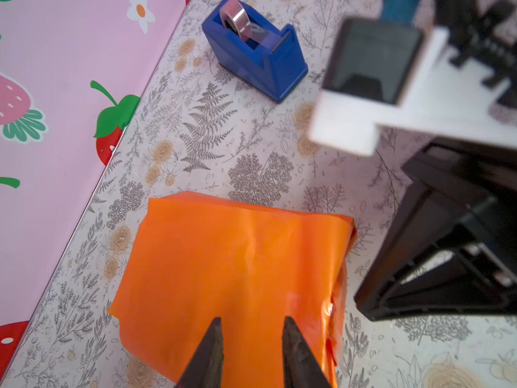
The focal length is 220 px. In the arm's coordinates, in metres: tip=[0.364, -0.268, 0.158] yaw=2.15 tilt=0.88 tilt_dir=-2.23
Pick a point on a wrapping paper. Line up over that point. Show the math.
Wrapping paper: at (248, 264)
Where the gripper would land: (289, 310)
Error right in the picture ≈ -0.030 m
Error up in the picture ≈ 0.029 m
Picture right, in the arm's axes = (cos(yaw), sin(yaw)) = (cos(2.15), sin(2.15)) = (-0.547, 0.837)
Picture up, in the arm's axes = (-sin(yaw), cos(yaw)) = (-0.837, -0.547)
Move = error right * picture right + error up * picture up = -0.030 * (-0.547, 0.837) + 0.029 * (-0.837, -0.547) = (-0.008, -0.041) m
Goal = tip + move = (0.364, -0.268) + (-0.008, -0.041) = (0.356, -0.309) m
Distance to move = sqrt((-0.008)^2 + (-0.041)^2) = 0.042 m
Lined up before the move (within 0.02 m)? 0.042 >= 0.02, so no
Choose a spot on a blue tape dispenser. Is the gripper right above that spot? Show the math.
Blue tape dispenser: at (259, 51)
Where the gripper would land: (289, 310)
Error right in the picture ≈ -0.026 m
Error up in the picture ≈ 0.268 m
Picture right, in the arm's axes = (cos(yaw), sin(yaw)) = (cos(2.15), sin(2.15)) = (-0.547, 0.837)
Picture up, in the arm's axes = (-sin(yaw), cos(yaw)) = (-0.837, -0.547)
Move = error right * picture right + error up * picture up = -0.026 * (-0.547, 0.837) + 0.268 * (-0.837, -0.547) = (-0.210, -0.168) m
Goal = tip + move = (0.364, -0.268) + (-0.210, -0.168) = (0.154, -0.436) m
Distance to move = sqrt((-0.210)^2 + (-0.168)^2) = 0.269 m
Lined up (within 0.02 m)? 0.269 >= 0.02, so no
